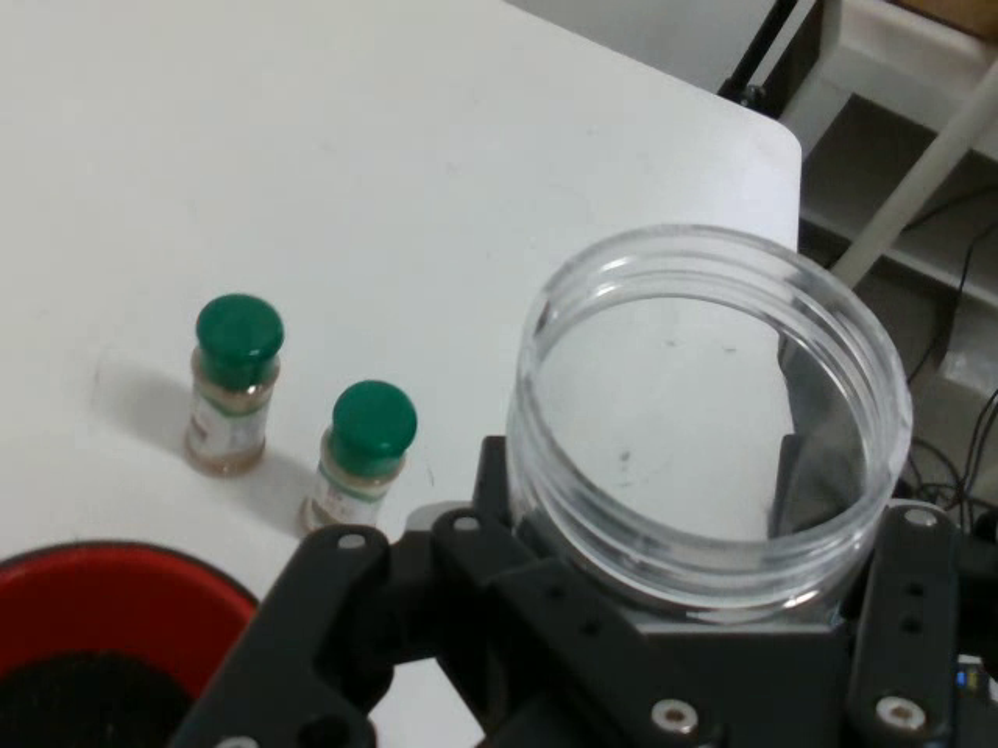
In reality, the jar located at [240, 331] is 3.4 cm wide.
